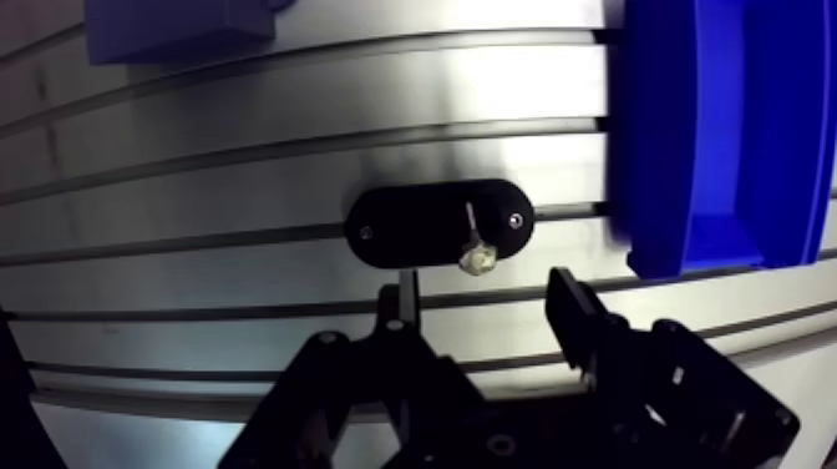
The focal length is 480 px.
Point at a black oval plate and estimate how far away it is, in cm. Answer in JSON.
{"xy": [411, 227], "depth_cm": 25.7}
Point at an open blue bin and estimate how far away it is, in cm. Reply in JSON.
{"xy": [710, 136], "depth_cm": 24.1}
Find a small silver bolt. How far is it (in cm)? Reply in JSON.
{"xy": [473, 243], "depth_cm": 22.0}
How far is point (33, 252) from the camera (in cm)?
28.6
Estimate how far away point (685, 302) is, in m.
0.282
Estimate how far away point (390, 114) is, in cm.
24.9
